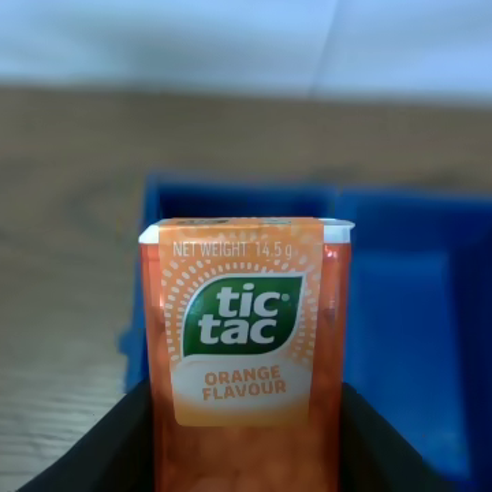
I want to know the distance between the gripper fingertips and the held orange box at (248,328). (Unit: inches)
around 1.2 in
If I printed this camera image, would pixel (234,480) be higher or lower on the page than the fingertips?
lower
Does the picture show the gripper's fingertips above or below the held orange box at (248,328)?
below
